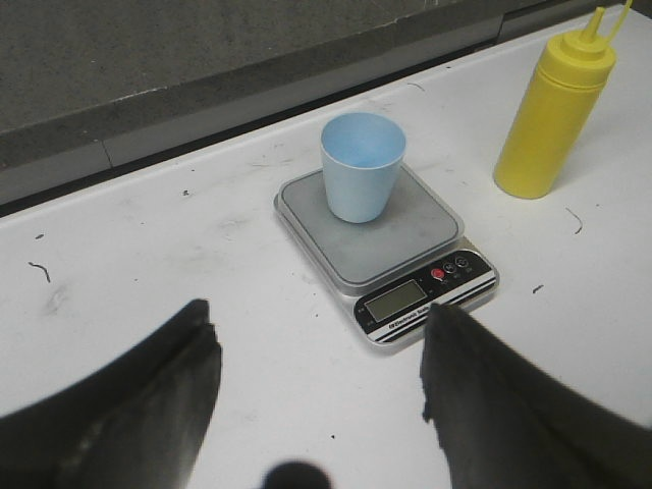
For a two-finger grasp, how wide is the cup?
Roughly 2.5 inches.

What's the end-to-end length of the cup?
Roughly 3.9 inches.

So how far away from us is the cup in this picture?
Roughly 18.2 inches.

